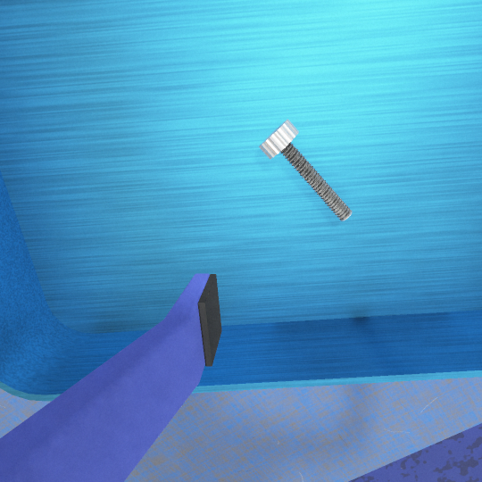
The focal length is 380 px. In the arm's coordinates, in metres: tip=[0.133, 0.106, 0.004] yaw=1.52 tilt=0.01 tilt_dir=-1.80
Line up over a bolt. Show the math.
Bolt: pixel (303, 167)
Going straight down, the gripper lands at: (327, 205)
Gap right in the picture ≈ -0.013 m
Gap up in the picture ≈ 0.023 m
Picture right, in the arm's axes = (cos(yaw), sin(yaw)) = (cos(1.52), sin(1.52)) = (0.051, 0.999)
Picture up, in the arm's axes = (-sin(yaw), cos(yaw)) = (-0.999, 0.051)
Move = gap right × picture right + gap up × picture up = -0.013 × (0.051, 0.999) + 0.023 × (-0.999, 0.051) = (-0.024, -0.012) m
Target = tip + move = (0.133, 0.106) + (-0.024, -0.012) = (0.109, 0.094) m
Distance to move = √((-0.024)² + (-0.012)²) = 0.027 m
Lined up already (within 0.02 m)? 0.027 ≥ 0.02, so no
